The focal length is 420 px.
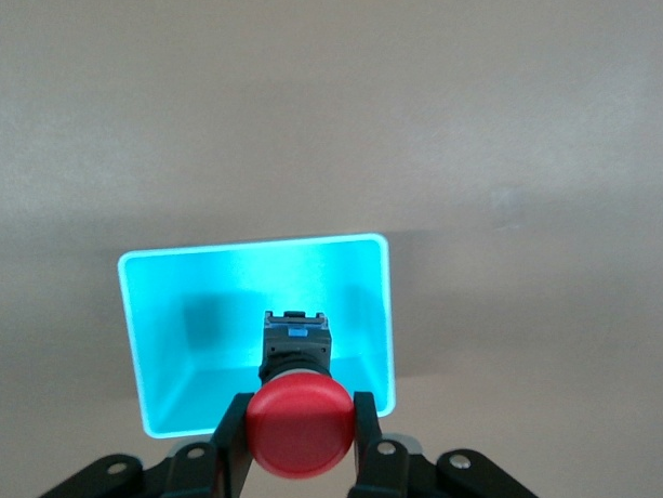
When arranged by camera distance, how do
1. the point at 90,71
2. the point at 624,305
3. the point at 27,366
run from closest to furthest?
the point at 90,71, the point at 27,366, the point at 624,305

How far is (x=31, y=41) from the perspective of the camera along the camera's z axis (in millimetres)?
261

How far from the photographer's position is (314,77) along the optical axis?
0.28 m

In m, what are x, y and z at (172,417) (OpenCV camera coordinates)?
(-0.095, 0.100, 0.246)

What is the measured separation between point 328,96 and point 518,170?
0.469ft

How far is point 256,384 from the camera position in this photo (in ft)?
0.93

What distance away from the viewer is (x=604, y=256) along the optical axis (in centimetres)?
31.1

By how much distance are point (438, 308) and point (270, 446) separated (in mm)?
198

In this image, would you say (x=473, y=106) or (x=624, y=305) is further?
(x=624, y=305)

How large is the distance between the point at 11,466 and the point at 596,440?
0.45 m

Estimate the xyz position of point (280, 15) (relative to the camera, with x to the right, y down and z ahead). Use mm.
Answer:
(-33, -149, 270)

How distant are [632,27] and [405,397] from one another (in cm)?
30.4

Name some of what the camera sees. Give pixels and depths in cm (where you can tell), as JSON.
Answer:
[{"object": "red cap", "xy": [300, 429], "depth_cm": 13.6}, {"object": "cyan box", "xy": [256, 248]}]

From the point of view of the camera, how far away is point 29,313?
284 mm

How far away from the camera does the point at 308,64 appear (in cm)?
27.5

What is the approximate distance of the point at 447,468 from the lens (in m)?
0.10

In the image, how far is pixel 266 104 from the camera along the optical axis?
277 millimetres

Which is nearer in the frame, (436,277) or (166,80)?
(166,80)
